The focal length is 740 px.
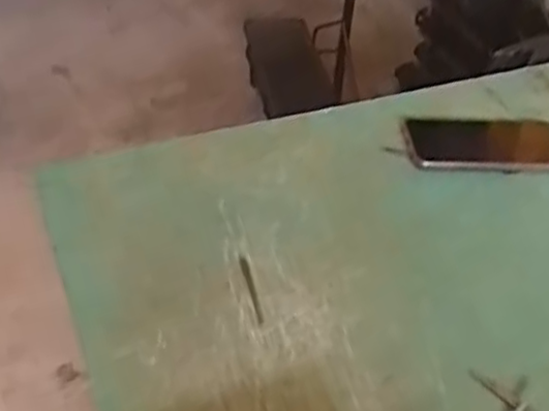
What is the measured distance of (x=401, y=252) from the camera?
2.088 feet

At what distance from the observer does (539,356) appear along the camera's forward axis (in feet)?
1.844

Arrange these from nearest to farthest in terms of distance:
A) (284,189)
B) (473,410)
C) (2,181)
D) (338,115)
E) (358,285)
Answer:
(473,410) → (358,285) → (284,189) → (338,115) → (2,181)

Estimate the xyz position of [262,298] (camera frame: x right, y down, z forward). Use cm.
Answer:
(-1.0, 7.3, 58.1)

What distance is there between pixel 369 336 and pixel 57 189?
296mm

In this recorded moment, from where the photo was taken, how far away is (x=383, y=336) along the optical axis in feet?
1.857

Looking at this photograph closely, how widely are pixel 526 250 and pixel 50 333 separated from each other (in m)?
0.904

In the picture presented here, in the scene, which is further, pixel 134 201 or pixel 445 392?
pixel 134 201

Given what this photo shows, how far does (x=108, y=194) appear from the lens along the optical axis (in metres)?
0.646

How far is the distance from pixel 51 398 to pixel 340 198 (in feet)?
2.409

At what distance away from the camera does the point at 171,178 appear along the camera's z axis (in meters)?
0.662

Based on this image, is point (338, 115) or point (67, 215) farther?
point (338, 115)

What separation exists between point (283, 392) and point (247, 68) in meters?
1.428

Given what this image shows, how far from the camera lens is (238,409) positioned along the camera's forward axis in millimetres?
509

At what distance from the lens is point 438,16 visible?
5.721 ft

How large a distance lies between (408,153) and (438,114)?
79 millimetres

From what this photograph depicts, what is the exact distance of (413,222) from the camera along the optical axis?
664 millimetres

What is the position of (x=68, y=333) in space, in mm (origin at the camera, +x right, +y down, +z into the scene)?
(-352, 218, 1283)

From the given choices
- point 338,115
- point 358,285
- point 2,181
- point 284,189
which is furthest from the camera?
point 2,181

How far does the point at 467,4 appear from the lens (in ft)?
5.568

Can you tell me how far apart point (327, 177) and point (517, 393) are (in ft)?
0.856

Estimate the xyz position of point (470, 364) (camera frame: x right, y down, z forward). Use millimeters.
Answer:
(148, 120, 555)

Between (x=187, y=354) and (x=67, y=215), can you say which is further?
(x=67, y=215)
